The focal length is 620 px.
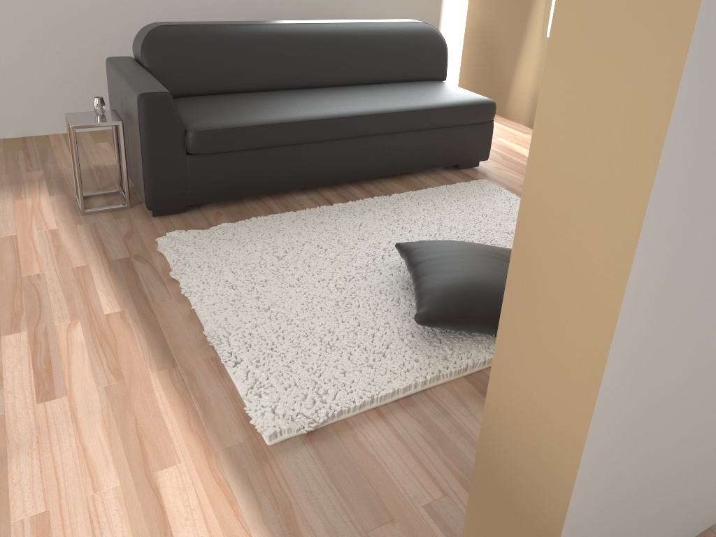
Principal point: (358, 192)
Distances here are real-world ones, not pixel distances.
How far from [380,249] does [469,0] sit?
340cm

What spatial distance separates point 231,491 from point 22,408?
73 centimetres

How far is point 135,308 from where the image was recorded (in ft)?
7.80

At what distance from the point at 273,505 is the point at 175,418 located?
0.44 metres

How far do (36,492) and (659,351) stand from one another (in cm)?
154

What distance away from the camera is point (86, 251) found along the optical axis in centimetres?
276

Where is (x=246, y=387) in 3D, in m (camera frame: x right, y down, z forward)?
(-0.36, 0.62, 1.96)

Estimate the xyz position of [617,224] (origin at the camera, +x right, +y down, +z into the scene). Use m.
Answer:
(0.41, 0.05, 0.98)

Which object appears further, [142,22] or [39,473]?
[142,22]

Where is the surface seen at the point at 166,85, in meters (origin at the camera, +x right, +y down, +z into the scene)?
(-1.06, -0.59, 3.43)

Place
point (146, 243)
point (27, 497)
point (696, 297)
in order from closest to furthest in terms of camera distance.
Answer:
point (696, 297), point (27, 497), point (146, 243)

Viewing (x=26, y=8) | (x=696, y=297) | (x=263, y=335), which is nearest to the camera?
(x=696, y=297)

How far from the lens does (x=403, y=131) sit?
366cm

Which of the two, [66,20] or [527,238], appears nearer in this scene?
[527,238]

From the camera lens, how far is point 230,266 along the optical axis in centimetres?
265

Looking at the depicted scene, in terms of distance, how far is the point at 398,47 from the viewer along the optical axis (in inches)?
164

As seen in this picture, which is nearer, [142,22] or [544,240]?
[544,240]

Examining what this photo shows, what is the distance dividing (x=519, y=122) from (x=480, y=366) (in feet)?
11.1

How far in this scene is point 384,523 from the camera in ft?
5.15

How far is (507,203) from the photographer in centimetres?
346

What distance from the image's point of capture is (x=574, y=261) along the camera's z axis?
106 cm

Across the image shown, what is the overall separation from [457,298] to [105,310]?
1333mm

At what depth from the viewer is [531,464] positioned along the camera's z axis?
124cm
